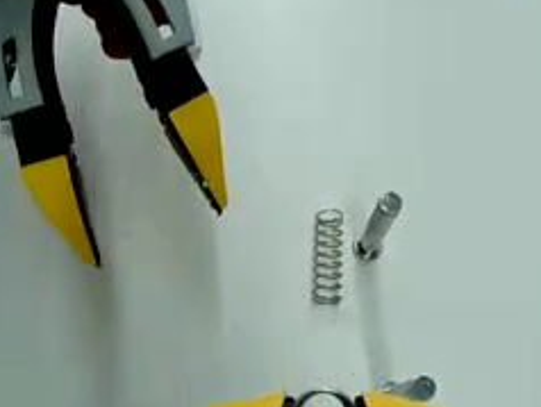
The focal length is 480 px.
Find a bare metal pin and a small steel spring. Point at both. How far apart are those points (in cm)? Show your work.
Bare metal pin: pixel (371, 244), depth ~ 25.2 cm
Small steel spring: pixel (330, 221), depth ~ 27.4 cm
Offset across the image ~ 2.4 cm
Depth offset = 27.4 - 25.2 = 2.2 cm
Straight-line distance = sqrt(offset across the image**2 + depth offset**2) = sqrt(2.4**2 + 2.2**2) = 3.3 cm
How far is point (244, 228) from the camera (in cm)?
26.8
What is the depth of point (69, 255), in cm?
24.6
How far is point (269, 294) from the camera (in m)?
0.251
